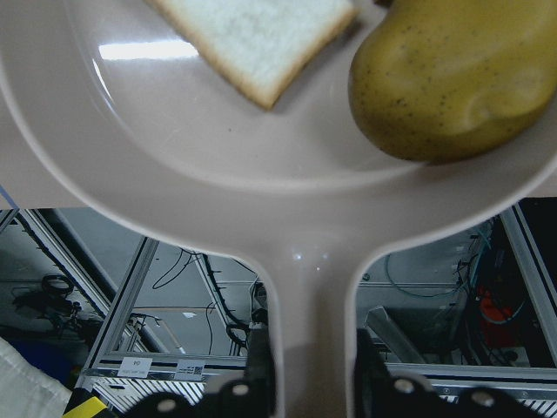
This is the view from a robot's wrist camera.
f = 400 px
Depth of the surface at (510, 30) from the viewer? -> about 14.4 centimeters
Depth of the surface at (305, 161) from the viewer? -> about 17.6 centimeters
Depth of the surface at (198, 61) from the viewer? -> about 16.9 centimeters
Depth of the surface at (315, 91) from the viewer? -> about 17.0 centimeters
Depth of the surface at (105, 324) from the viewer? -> about 102.0 centimeters
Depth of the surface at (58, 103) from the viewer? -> about 14.9 centimeters
